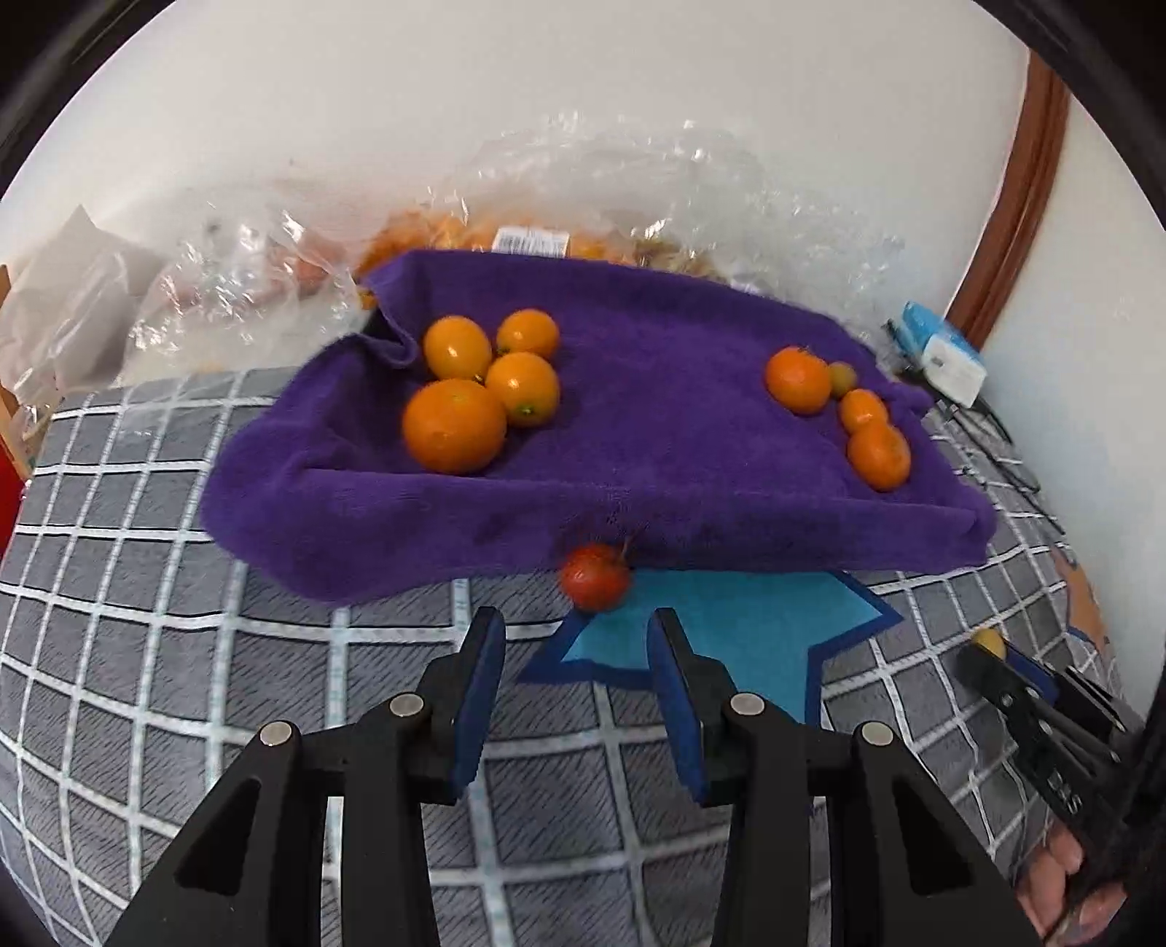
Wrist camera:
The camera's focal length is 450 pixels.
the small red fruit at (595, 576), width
2.3 cm
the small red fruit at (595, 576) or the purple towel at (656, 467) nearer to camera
the small red fruit
